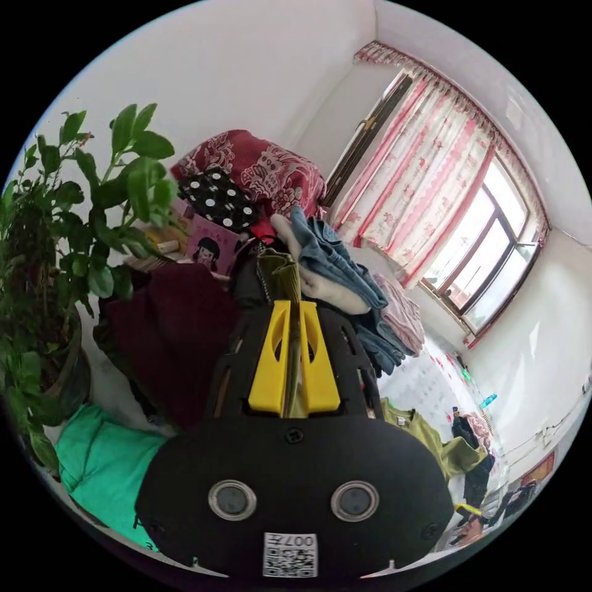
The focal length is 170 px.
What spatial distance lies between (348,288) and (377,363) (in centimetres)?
40.2

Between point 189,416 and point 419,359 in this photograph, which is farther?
point 419,359

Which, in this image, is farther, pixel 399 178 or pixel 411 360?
pixel 399 178

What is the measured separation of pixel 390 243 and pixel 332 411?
2033mm

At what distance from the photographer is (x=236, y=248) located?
688mm

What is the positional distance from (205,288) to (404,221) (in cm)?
195.2

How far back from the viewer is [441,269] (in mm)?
1884

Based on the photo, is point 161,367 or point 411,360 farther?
point 411,360

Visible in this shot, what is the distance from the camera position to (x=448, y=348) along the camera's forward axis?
6.387 feet

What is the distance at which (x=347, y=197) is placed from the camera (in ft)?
4.785

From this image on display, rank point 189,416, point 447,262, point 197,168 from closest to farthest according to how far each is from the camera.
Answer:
1. point 189,416
2. point 197,168
3. point 447,262

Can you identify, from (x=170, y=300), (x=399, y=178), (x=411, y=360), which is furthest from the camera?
(x=399, y=178)

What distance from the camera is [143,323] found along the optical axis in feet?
0.775

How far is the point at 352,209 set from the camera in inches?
61.23

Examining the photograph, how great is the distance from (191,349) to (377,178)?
1949mm

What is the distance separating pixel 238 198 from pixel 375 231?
1.476 meters

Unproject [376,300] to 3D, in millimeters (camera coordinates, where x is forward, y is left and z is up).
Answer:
(543, -261, 1)

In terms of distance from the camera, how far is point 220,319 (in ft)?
1.178

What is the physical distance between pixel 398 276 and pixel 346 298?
1672mm

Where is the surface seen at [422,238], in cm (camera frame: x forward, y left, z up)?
(153.3, -136.3, 68.2)

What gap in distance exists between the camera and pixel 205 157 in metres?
0.661

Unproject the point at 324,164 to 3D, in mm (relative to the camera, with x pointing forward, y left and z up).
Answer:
(1432, -269, 1378)

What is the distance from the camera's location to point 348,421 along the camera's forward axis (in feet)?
0.164
